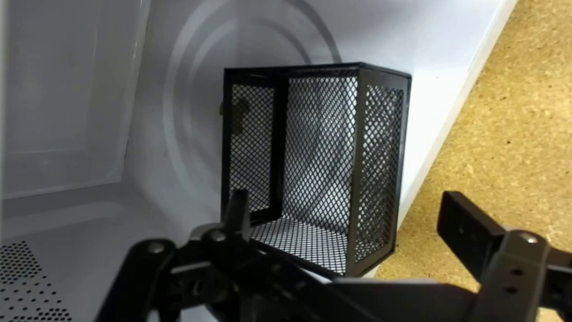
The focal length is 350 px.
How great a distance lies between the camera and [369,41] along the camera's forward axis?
8.81 inches

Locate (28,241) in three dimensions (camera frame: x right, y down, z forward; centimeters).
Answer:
(-23.5, 7.4, 31.7)

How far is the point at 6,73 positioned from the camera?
334 millimetres

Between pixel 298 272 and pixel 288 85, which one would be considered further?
pixel 288 85

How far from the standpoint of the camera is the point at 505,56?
0.742 feet

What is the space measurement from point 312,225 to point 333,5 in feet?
0.52

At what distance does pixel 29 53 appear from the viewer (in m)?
0.34

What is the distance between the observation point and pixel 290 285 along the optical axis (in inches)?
3.35

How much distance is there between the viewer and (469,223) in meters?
0.14

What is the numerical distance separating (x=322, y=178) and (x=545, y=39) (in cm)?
16.1

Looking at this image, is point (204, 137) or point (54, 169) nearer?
point (204, 137)

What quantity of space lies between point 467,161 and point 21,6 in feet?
1.35

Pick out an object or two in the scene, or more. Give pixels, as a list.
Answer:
- black mesh basket [316,169]

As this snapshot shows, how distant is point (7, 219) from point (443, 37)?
408 mm

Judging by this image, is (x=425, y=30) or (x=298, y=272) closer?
(x=298, y=272)

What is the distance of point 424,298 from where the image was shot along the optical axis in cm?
9.0

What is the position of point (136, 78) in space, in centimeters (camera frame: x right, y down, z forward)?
(-17.7, -9.8, 41.3)

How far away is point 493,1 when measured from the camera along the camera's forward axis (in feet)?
0.59
